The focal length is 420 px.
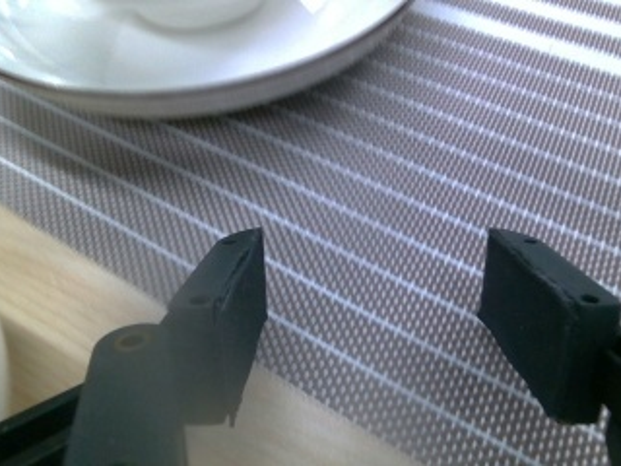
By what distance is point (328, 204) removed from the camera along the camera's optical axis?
0.428 feet

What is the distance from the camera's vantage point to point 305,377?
0.346 feet

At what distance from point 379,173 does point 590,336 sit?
0.270ft

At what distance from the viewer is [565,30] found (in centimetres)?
16.3

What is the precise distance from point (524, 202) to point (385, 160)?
0.045m

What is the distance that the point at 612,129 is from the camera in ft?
0.448

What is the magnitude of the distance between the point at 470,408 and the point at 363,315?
0.034m

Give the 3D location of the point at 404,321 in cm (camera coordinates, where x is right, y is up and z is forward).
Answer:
(2.5, -2.3, 11.0)

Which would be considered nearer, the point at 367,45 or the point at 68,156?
the point at 367,45

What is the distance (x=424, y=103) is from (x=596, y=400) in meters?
0.111

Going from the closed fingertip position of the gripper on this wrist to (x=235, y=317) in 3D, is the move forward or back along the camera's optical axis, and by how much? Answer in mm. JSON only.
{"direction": "back", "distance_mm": 40}

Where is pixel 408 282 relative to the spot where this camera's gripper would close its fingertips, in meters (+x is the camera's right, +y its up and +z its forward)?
(0.011, -0.008, 0.004)

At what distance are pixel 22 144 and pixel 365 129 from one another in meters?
0.119

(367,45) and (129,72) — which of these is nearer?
(367,45)

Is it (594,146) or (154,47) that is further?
(154,47)

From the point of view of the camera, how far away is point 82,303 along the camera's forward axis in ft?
0.394

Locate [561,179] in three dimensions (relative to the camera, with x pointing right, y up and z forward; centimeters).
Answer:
(8.0, 1.7, 12.8)

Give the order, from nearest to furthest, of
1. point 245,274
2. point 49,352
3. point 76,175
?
point 245,274
point 49,352
point 76,175

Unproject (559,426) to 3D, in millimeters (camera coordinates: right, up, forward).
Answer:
(58, -45, 94)

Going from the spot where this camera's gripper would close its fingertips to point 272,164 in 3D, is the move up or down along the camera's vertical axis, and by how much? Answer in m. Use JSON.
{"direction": "up", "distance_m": 0.029}

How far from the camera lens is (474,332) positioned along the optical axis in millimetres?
107

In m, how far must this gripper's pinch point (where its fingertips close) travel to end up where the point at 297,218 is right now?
0.028

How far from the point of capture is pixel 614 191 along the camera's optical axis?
0.125m

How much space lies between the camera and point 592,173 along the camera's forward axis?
0.422 feet

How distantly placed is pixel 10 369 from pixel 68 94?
7.3 cm

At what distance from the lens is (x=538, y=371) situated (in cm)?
7.3

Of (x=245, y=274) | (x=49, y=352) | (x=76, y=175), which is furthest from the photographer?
(x=76, y=175)
